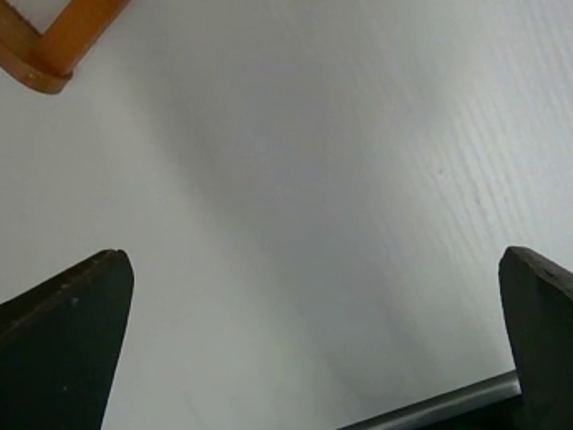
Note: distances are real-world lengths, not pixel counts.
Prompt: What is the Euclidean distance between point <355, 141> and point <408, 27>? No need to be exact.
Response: 0.06 metres

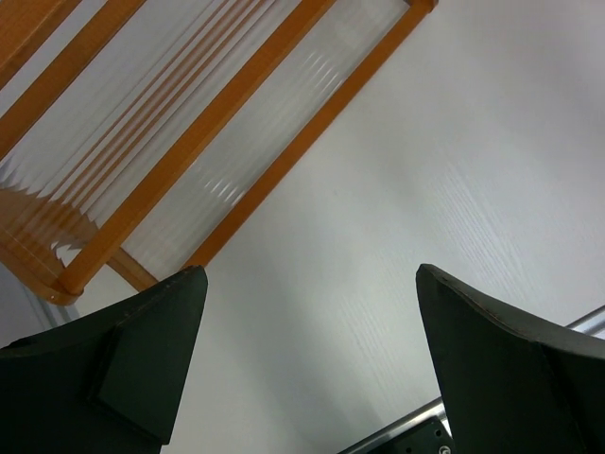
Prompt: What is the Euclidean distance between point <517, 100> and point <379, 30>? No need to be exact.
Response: 0.19 metres

